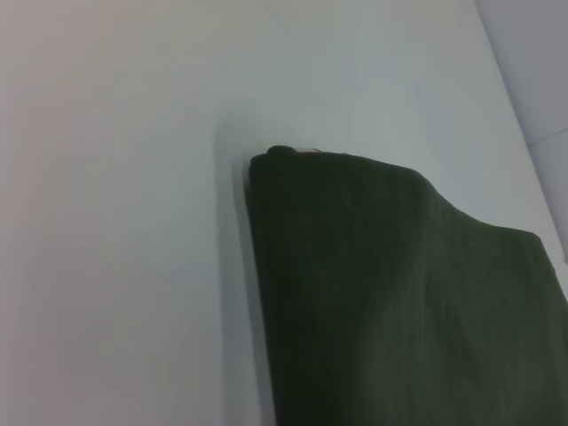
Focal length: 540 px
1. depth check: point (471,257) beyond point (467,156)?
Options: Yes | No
No
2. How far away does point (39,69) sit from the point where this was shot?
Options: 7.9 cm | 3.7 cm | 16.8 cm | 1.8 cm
16.8 cm
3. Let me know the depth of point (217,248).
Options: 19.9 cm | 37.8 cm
19.9 cm
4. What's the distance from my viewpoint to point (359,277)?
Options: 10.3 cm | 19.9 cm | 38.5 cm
19.9 cm
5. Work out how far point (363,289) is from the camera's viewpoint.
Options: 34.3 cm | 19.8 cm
19.8 cm
